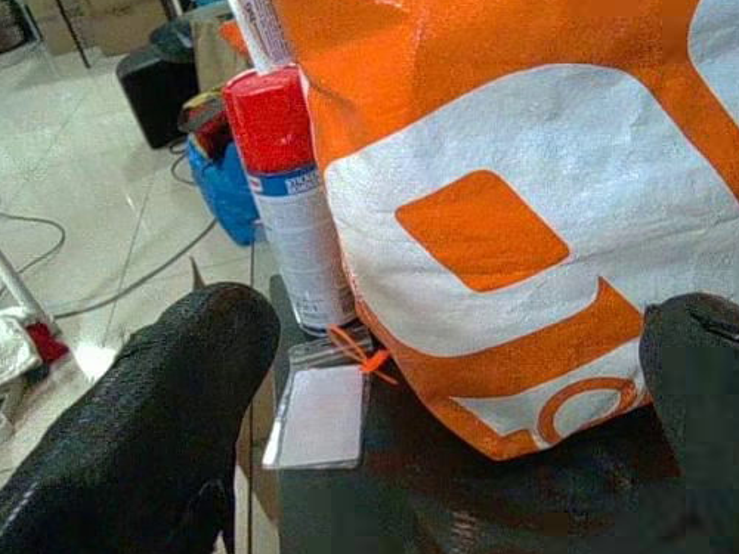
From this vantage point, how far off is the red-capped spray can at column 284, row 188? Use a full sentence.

The depth of the red-capped spray can at column 284, row 188 is 15.4 inches.

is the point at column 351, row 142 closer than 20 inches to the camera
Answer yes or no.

Yes.

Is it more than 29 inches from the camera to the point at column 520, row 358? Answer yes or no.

No.

